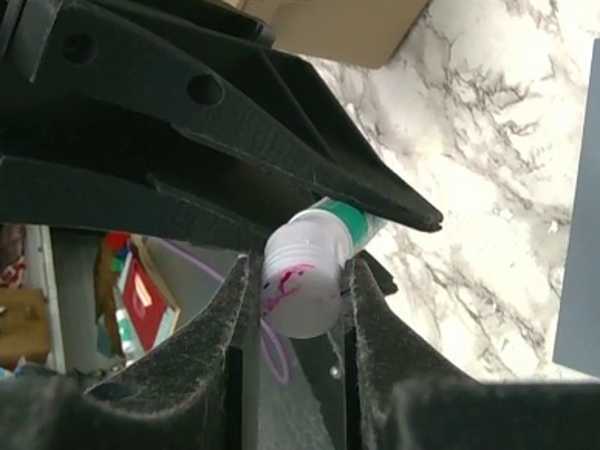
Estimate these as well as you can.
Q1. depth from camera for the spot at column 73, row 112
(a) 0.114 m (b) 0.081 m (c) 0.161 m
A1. (c)

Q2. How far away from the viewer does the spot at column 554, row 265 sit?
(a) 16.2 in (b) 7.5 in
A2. (a)

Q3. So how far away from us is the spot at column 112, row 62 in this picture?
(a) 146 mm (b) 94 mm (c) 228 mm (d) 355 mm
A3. (a)

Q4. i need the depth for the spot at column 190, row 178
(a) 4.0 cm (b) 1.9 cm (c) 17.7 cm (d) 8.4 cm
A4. (c)

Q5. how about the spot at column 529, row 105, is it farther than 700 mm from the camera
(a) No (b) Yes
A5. (a)

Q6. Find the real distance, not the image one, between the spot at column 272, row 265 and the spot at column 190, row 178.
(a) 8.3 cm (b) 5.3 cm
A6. (b)

